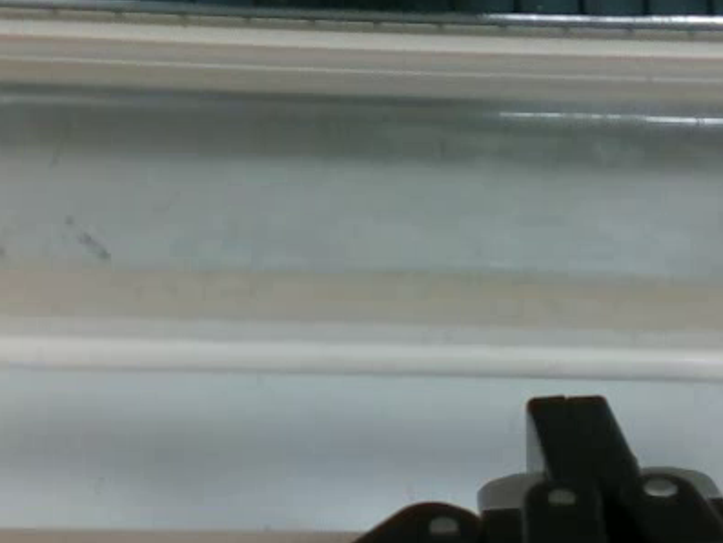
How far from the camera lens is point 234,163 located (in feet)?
1.453

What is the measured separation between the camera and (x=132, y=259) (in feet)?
1.413

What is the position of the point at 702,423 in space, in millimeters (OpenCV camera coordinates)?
(123, 55, 393)

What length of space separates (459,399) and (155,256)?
0.429 feet

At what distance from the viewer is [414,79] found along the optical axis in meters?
0.438

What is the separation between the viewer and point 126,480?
1.264 ft

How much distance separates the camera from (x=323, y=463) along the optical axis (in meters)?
0.388

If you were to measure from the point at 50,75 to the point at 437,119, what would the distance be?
0.501ft

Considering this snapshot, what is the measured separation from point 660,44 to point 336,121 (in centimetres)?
13.1

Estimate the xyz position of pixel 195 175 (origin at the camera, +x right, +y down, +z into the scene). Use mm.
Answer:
(-65, -38, 441)

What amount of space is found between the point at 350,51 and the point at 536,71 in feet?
0.239

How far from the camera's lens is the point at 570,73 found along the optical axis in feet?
1.426

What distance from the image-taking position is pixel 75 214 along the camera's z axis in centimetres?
43.6

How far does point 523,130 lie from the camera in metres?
0.440

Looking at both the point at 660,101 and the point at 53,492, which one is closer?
the point at 53,492

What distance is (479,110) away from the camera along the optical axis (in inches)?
17.37

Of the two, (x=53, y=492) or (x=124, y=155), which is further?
(x=124, y=155)

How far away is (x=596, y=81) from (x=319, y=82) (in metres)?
0.109

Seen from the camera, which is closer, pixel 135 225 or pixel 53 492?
pixel 53 492

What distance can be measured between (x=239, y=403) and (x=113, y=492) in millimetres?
53

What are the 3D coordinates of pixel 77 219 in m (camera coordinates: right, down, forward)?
(-0.110, -0.020, 0.435)
